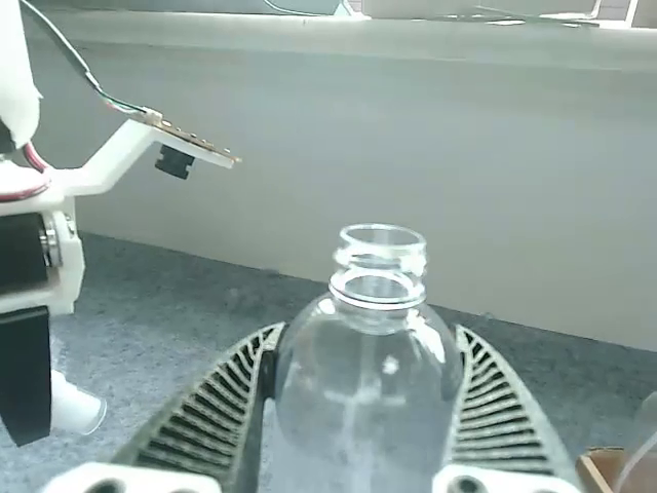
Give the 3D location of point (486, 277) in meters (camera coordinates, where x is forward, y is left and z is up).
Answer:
(0.470, -0.148, -0.031)

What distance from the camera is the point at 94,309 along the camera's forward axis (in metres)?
0.45

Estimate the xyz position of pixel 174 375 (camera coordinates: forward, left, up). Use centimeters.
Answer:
(36.6, 13.1, -10.1)

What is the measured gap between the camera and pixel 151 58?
0.53 meters

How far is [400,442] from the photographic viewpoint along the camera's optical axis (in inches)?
4.05

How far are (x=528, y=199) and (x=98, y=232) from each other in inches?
21.87

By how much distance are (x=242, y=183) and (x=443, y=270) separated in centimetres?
24.9

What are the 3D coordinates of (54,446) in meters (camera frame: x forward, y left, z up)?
(0.291, 0.180, -0.125)

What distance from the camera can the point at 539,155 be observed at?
0.42 meters

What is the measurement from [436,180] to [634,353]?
0.24 m

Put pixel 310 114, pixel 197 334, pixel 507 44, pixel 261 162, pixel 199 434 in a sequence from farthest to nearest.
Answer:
pixel 261 162
pixel 310 114
pixel 197 334
pixel 507 44
pixel 199 434

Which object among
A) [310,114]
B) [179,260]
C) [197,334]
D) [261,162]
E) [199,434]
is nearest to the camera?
[199,434]

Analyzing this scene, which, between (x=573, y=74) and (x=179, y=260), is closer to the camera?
(x=573, y=74)

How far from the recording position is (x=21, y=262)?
0.485 feet

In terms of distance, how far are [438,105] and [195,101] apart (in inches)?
10.78

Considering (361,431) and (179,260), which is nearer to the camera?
(361,431)

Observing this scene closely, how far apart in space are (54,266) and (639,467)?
280 millimetres

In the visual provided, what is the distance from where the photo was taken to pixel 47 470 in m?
0.27

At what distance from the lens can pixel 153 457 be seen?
8.1 cm

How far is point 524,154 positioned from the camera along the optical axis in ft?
1.38

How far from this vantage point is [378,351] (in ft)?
0.34

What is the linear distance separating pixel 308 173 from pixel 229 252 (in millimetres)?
154

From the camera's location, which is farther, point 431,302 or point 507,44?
point 431,302
